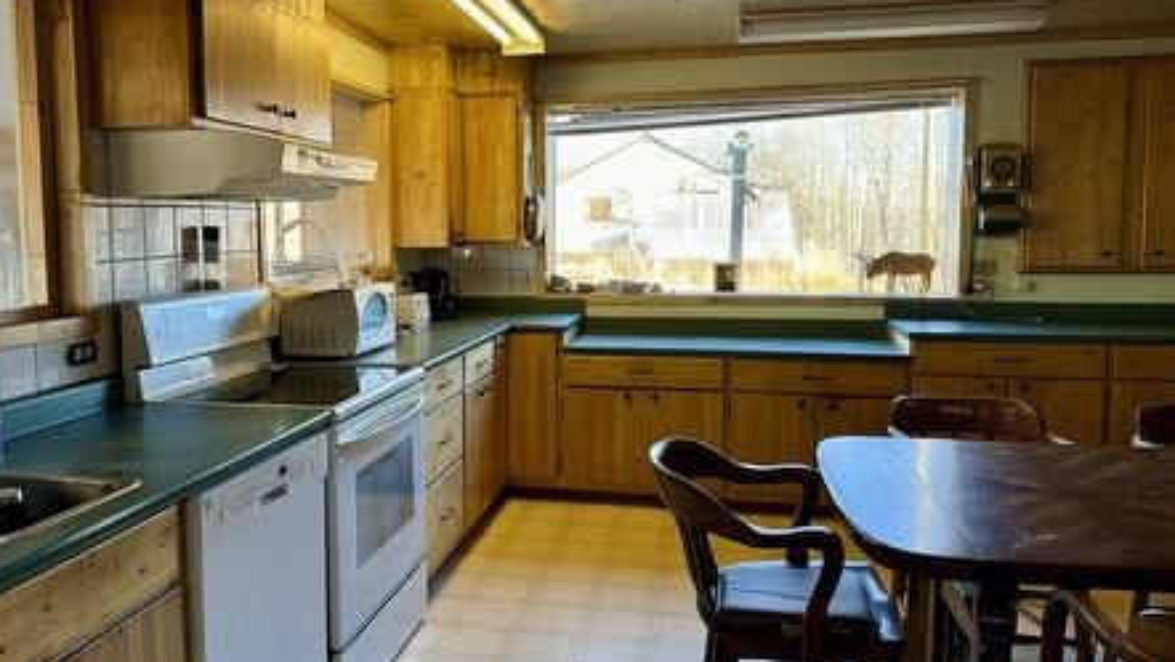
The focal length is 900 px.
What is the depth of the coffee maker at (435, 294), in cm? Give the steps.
Edges: (427, 266), (440, 320)
Real span ≈ 29.3 cm
Apparent span = √((440 − 427)² + (320 − 266)²) = 56 px
Distance = focal length × real span ÷ apparent span = 900 × 29.3 ÷ 56 = 470.9 cm
